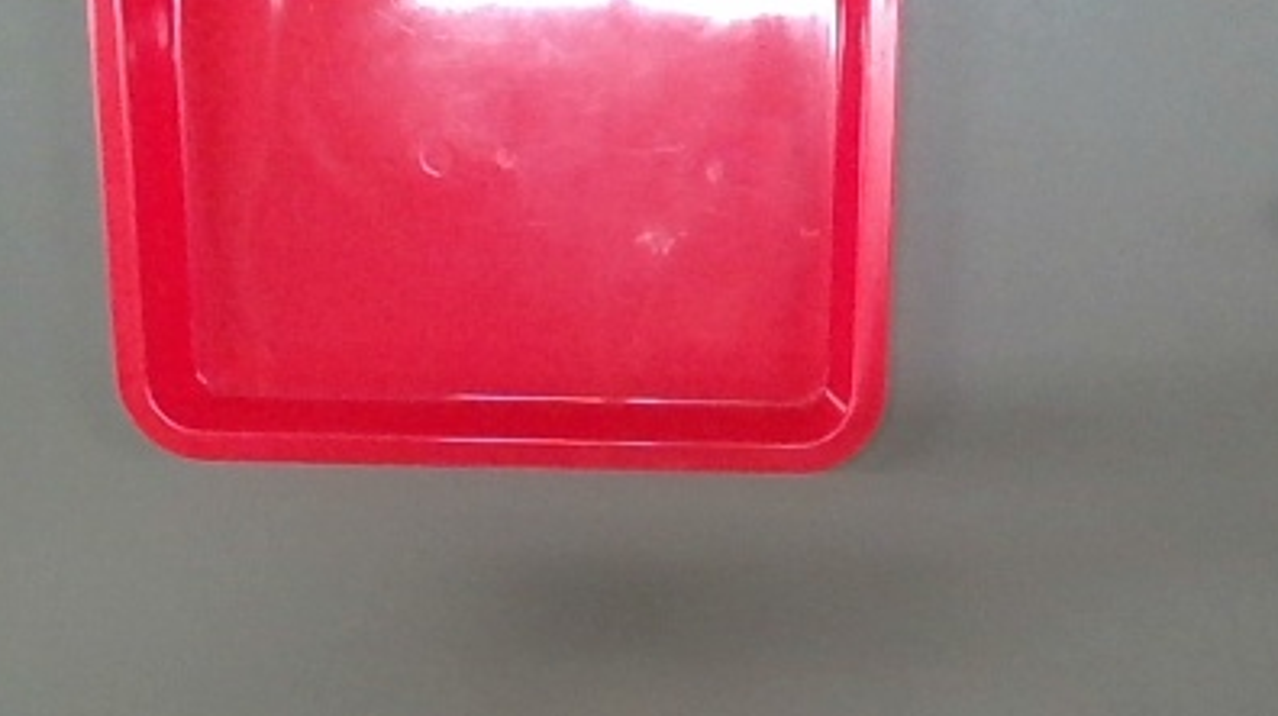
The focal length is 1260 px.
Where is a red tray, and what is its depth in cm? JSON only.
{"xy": [143, 124], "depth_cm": 52.7}
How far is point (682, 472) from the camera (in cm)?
57.3
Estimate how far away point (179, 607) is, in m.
0.591
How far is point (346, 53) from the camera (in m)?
0.539
